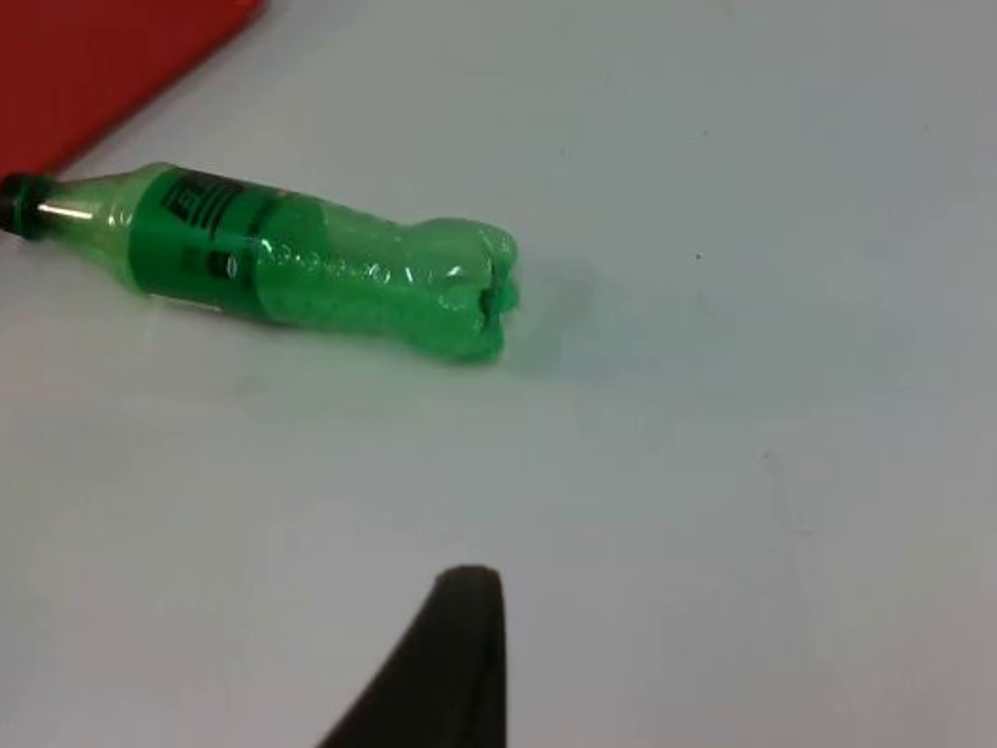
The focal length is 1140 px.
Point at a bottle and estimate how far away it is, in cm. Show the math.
Location: (198, 238)
Edge pixels: (242, 313), (267, 188)
Span in the image = √((267 − 242)² + (313 − 188)²) = 127 px
Physical span ≈ 5.4 cm
Distance = focal length × physical span / span in the image = 1140 × 5.4 / 127 = 48.5 cm
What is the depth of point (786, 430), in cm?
46.3
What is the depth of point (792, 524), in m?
0.435
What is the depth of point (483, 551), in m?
0.433
